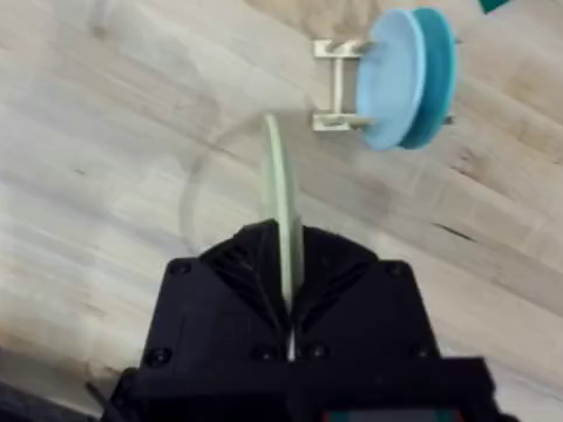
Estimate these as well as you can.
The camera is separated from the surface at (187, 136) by 416 mm.
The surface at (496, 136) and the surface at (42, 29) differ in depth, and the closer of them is the surface at (42, 29).
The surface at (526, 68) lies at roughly 432 mm from the camera.
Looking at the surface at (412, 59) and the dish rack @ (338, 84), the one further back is the dish rack @ (338, 84).
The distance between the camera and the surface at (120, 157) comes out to 414 mm.
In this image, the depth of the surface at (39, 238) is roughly 423 mm.
